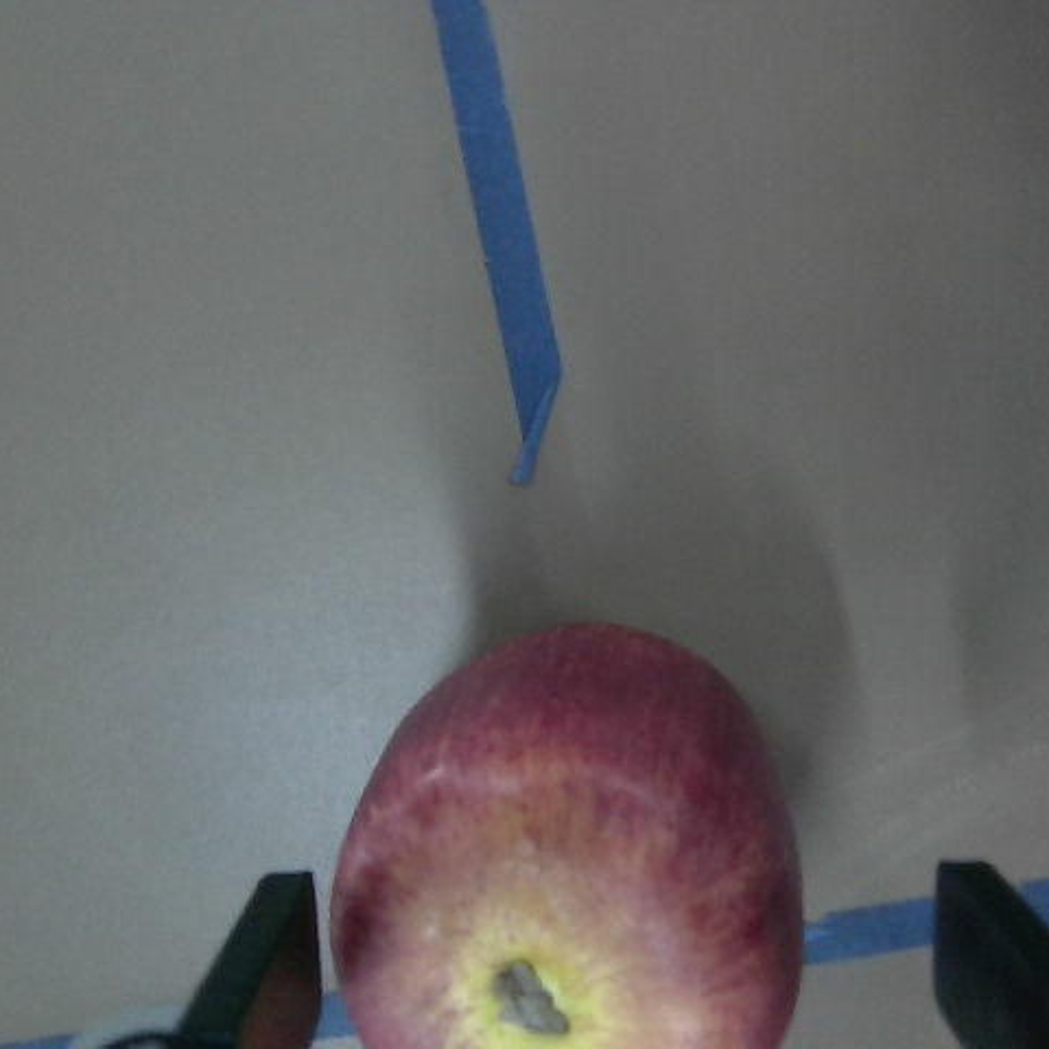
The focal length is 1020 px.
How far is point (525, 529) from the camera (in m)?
0.192
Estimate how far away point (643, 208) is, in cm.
18.3
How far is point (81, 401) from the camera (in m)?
0.197
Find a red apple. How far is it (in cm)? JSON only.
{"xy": [567, 875], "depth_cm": 13.3}
